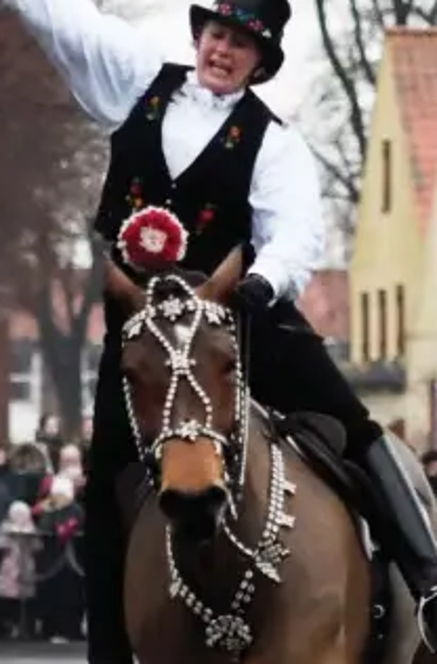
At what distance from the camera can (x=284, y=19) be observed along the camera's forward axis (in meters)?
12.3

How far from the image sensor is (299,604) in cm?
1186

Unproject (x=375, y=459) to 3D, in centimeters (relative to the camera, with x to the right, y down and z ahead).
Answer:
(44, 36, 1265)

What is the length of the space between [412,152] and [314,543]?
65.2 meters

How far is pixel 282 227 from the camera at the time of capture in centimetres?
1189

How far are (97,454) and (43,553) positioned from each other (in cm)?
2978

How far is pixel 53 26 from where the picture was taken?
462 inches

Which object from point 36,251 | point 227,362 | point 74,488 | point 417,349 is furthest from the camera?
point 417,349

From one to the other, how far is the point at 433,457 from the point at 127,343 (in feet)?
96.8

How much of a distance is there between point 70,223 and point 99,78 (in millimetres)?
51359

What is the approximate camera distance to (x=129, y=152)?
1198cm

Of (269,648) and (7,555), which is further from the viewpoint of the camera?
(7,555)

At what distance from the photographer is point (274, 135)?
12.1 meters

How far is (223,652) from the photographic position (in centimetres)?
1174

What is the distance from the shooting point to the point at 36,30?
11771 mm

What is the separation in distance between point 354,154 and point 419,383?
13.1 ft

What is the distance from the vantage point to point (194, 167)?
11971mm

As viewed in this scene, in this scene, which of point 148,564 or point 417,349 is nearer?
point 148,564

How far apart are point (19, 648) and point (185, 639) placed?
100 ft

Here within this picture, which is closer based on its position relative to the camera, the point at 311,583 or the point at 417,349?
the point at 311,583

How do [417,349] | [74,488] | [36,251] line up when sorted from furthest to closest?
[417,349]
[36,251]
[74,488]

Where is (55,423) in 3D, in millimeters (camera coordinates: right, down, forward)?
(-1927, 1082, 53398)

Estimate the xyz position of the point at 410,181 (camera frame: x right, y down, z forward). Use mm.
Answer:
(3293, -2573, 77304)
